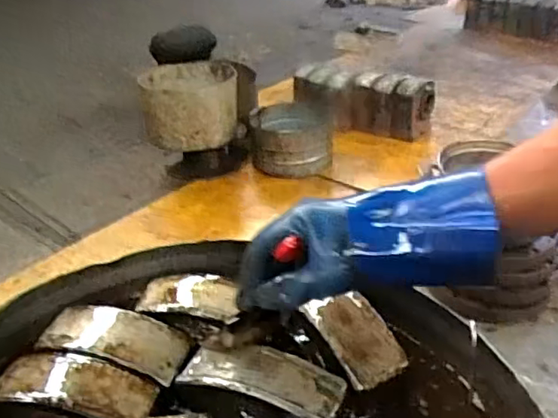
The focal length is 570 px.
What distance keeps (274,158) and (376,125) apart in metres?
0.440

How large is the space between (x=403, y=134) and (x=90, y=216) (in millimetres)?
1056

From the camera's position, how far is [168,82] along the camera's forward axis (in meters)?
1.917

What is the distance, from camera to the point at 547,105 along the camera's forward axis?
6.853 ft

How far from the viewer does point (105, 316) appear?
0.598 m

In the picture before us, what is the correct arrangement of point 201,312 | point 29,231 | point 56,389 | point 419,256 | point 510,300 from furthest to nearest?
1. point 29,231
2. point 510,300
3. point 201,312
4. point 56,389
5. point 419,256

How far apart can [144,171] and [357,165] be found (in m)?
0.700

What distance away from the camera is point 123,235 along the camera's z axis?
1494 mm

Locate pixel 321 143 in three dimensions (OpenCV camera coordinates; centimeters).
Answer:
(13.9, -21.5, 187.1)

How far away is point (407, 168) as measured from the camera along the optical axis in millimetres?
1862

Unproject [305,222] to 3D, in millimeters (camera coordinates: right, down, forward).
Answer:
(21, 11, 447)

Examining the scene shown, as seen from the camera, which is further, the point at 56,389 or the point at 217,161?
the point at 217,161

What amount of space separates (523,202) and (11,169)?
1.745 m

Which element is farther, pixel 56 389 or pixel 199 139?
pixel 199 139

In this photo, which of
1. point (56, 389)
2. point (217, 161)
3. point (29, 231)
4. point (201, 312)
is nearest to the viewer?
point (56, 389)

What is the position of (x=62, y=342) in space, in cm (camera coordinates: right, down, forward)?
(-22.2, 13.7, 58.2)

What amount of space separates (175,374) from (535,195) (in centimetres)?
36.7

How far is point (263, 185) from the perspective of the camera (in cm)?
170.5

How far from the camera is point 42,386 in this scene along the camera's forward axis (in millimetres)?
527

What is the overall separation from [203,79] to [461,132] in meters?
0.943

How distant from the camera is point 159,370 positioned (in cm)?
55.3

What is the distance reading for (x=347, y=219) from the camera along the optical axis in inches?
17.53

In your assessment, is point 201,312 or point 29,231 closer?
point 201,312
